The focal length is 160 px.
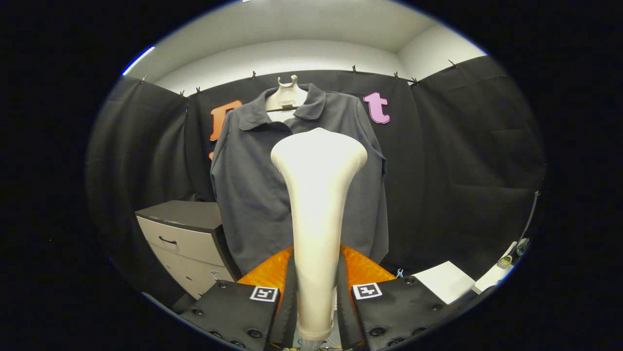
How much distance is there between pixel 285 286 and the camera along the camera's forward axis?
0.238 feet

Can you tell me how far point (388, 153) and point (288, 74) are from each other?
1032 mm

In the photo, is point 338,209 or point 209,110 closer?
point 338,209

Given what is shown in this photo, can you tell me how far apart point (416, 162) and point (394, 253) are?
2.659ft

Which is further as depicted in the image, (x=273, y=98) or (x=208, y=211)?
(x=208, y=211)

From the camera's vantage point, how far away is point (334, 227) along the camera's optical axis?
115mm

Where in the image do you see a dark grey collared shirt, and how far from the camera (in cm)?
(253, 185), 37.0 cm

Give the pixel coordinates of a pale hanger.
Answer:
[286, 95]

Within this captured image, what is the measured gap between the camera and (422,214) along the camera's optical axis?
0.947 metres

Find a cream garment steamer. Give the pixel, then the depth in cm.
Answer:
[316,195], 11.9 cm

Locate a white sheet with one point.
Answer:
[445,280]

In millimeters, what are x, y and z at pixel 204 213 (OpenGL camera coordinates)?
(-412, -135, -474)

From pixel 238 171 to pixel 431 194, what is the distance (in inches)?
45.87

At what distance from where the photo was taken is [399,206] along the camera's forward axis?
99.2cm

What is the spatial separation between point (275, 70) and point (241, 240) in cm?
142.6

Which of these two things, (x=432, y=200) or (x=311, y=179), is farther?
(x=432, y=200)

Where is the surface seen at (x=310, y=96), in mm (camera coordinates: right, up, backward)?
(-14, 259, -365)

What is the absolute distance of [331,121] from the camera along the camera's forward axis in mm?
373

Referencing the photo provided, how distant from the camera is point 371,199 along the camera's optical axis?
34.7 cm

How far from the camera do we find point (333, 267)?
10.2 cm

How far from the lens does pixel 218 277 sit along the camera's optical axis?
0.366 metres
